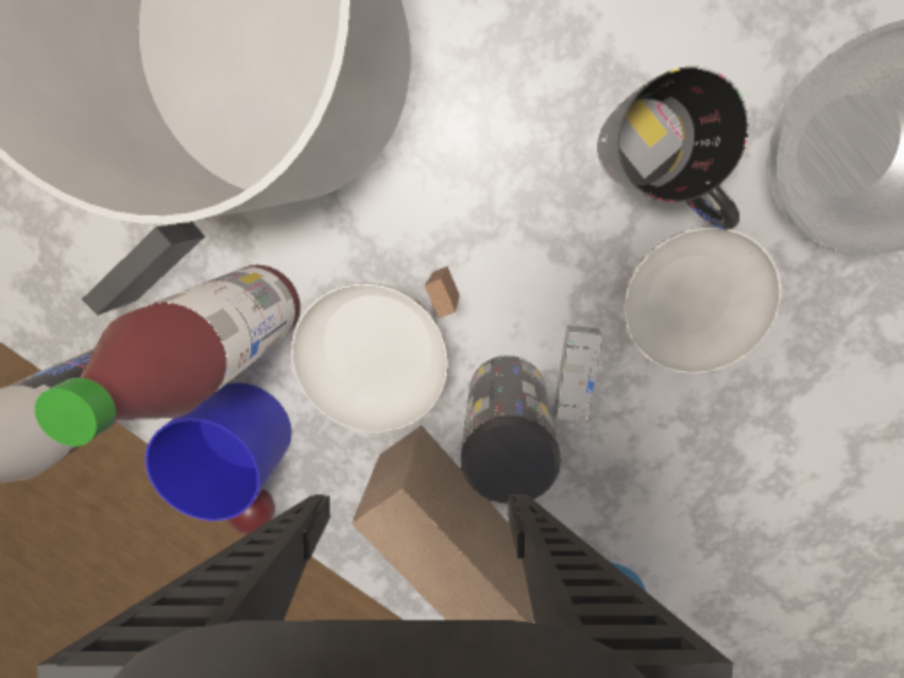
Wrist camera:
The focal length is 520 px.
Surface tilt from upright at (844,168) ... 90 degrees
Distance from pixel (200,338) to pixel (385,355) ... 17.0 cm
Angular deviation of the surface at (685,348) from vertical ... 57 degrees
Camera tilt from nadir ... 19 degrees
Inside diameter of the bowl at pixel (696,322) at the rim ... 10.9 cm
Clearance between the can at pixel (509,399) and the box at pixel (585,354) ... 0.9 cm
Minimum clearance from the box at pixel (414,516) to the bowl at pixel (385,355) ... 1.9 cm
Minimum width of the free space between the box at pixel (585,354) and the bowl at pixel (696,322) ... 1.9 cm
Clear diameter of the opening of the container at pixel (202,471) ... 9.0 cm
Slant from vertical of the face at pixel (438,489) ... 0 degrees
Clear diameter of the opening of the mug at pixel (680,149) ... 7.0 cm
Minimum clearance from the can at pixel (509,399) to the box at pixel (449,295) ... 6.0 cm
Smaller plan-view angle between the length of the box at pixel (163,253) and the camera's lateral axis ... 38 degrees
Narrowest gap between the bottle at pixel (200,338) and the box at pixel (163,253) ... 3.6 cm
